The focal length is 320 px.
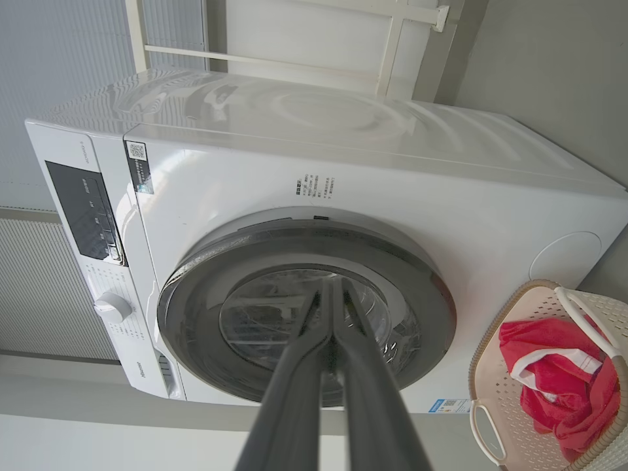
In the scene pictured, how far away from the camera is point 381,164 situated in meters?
0.405

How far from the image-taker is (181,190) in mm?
408

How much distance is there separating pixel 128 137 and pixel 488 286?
1.709 feet

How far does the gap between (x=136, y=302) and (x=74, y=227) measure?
0.463 ft

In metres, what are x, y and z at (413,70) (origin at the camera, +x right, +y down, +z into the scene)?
(0.357, -0.594, 1.193)

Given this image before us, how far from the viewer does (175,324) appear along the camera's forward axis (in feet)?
1.505

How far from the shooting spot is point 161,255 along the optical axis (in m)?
0.455

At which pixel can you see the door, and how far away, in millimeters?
[198,294], 442 millimeters

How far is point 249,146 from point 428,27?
104.5cm

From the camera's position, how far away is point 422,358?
20.00 inches

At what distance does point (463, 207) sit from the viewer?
0.414m

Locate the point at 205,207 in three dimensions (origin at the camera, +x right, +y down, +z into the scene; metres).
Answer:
(-0.139, -0.035, 0.419)

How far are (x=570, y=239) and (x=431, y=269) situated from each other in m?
0.206

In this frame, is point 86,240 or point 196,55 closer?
point 86,240

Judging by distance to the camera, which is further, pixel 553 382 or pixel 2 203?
pixel 2 203

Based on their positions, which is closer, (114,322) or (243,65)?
(114,322)

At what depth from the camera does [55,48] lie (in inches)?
45.18

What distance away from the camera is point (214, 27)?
1149mm
